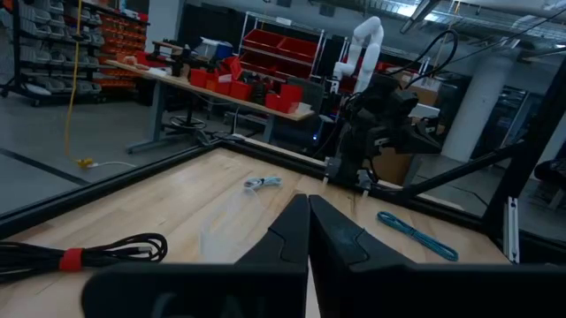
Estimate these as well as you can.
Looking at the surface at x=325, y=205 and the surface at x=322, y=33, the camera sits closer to the surface at x=325, y=205.
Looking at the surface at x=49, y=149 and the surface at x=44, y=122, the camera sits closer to the surface at x=49, y=149.
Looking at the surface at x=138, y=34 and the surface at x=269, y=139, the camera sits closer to the surface at x=269, y=139.
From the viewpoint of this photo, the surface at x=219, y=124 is 12.7 feet away.
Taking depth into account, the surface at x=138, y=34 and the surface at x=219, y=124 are 6.5 feet apart.
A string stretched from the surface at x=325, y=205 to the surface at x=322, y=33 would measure 15.7 feet.
